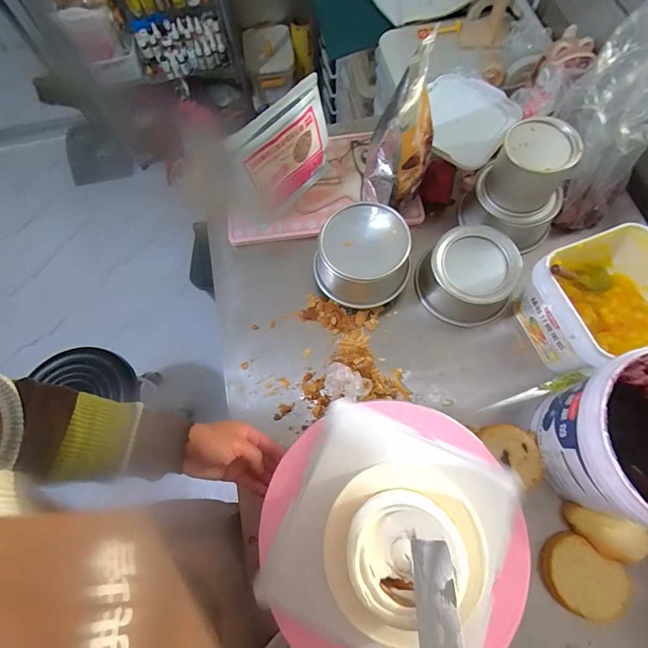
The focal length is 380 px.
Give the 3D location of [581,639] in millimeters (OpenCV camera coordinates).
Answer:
(325, 397, 481)

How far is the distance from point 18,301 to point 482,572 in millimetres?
1973

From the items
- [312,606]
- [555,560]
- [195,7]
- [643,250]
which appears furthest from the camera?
[195,7]

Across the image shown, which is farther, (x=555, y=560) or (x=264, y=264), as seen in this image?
(x=264, y=264)

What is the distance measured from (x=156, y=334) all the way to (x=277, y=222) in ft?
3.724

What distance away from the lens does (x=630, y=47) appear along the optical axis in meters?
0.456

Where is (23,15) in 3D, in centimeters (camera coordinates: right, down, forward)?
(-114.5, -117.8, 145.7)

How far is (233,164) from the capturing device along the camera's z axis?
586mm

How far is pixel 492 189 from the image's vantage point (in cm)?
62.6

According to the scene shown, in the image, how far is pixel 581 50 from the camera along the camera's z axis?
70.2 centimetres

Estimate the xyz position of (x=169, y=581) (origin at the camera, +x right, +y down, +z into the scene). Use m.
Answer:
(-0.118, 0.196, 0.291)

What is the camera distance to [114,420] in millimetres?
431

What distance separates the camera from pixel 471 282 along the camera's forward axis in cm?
60.4

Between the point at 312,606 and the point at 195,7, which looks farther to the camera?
the point at 195,7

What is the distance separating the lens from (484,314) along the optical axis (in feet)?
2.065

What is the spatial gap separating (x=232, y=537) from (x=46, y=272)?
5.300 ft

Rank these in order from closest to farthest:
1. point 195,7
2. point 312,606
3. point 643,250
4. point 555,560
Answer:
point 312,606, point 555,560, point 643,250, point 195,7

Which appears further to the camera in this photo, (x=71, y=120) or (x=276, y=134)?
(x=71, y=120)

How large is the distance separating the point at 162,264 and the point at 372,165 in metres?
1.296

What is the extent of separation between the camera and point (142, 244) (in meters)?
1.671

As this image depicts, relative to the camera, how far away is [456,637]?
28.2 centimetres

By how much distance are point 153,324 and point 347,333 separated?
123.5cm

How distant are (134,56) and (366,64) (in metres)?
0.903
